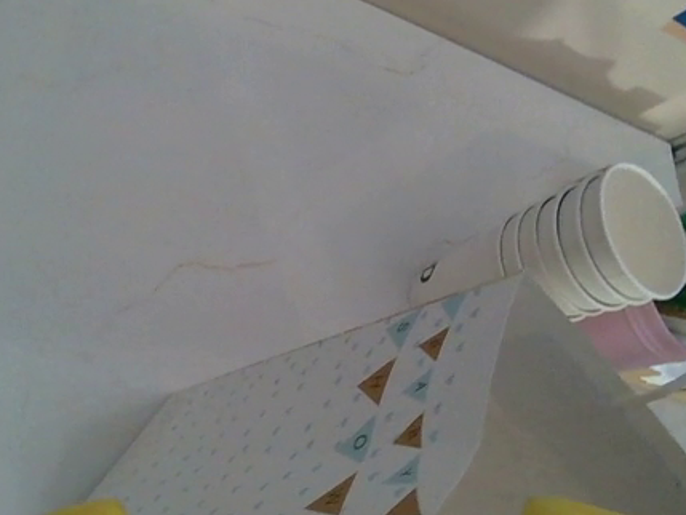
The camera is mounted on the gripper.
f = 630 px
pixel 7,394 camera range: 33.0 cm
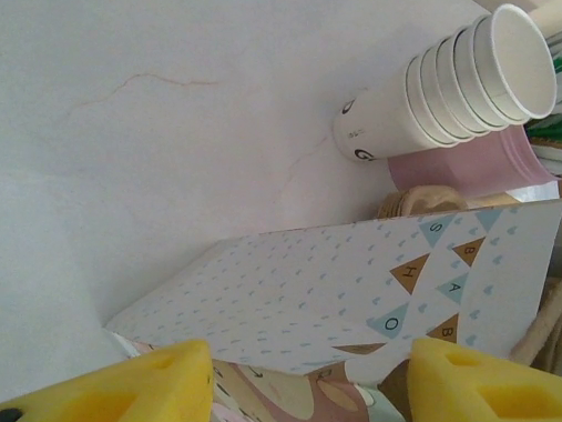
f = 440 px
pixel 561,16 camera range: 73.0 cm
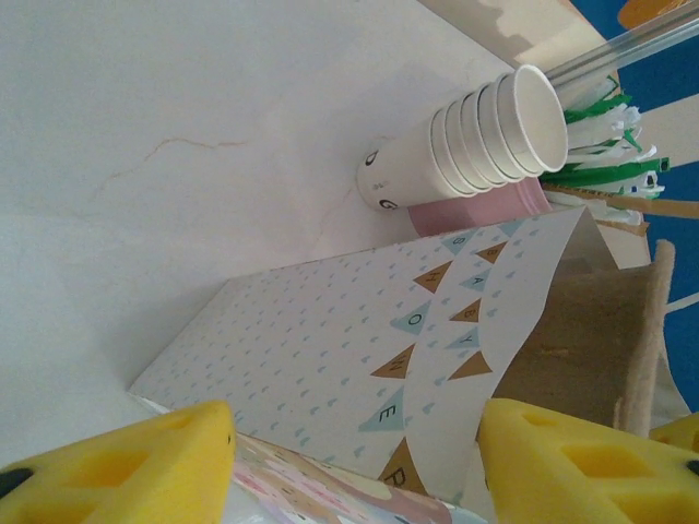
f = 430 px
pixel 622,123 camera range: 35.3 cm
